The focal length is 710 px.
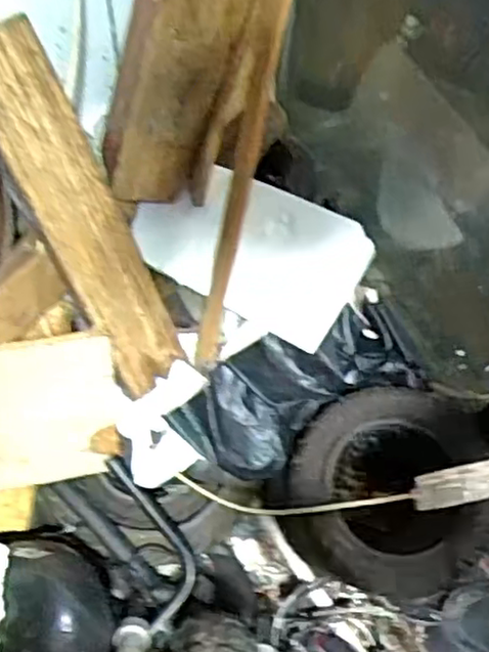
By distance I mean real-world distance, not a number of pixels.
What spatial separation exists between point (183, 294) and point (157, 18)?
36.6 cm

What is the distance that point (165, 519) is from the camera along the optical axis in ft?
3.291

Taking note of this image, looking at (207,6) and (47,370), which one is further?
(47,370)

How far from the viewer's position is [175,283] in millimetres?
996

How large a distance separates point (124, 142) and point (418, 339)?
19.02 inches

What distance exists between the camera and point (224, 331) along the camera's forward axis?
3.102ft

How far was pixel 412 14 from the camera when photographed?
1285mm

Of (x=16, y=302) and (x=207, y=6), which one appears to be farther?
(x=16, y=302)

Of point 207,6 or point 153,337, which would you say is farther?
point 153,337

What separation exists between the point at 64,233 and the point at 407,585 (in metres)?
0.593

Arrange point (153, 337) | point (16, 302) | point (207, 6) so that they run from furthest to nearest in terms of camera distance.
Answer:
point (153, 337) > point (16, 302) > point (207, 6)

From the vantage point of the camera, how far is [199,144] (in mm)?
971

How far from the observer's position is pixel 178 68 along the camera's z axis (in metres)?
0.853

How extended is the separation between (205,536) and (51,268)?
449 mm

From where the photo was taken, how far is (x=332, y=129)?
126.0cm

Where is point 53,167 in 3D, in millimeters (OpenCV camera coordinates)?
(-225, -186, 838)

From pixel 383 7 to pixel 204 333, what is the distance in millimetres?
674

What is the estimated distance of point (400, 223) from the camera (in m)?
0.942

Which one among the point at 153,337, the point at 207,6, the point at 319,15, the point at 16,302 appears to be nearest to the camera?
the point at 207,6

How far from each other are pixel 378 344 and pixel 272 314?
147mm

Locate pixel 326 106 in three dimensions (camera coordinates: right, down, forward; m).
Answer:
(0.151, -0.404, 1.352)

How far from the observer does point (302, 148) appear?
1.233m

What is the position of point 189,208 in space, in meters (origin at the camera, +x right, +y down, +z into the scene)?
(-0.079, -0.168, 1.025)
